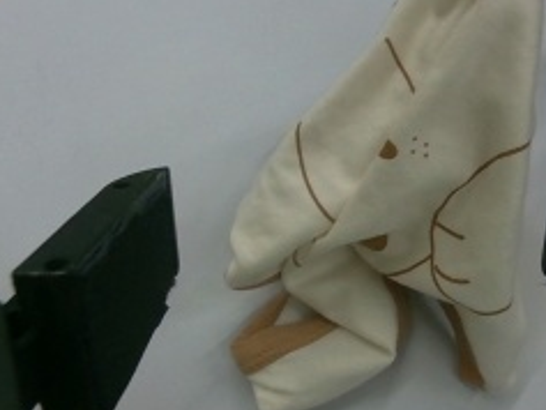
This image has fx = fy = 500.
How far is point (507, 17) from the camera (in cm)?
14.6
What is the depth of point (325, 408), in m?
0.189
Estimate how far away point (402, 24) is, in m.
0.174
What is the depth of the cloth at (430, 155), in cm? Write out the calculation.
Physical size ≈ 8.6 cm
Edges: (279, 146), (525, 162)
Apparent size = sqrt((525 - 279)^2 + (162 - 146)^2) = 247 px
Distance from the camera = focal length * physical size / apparent size = 500 * 8.6 / 247 = 17.4 cm
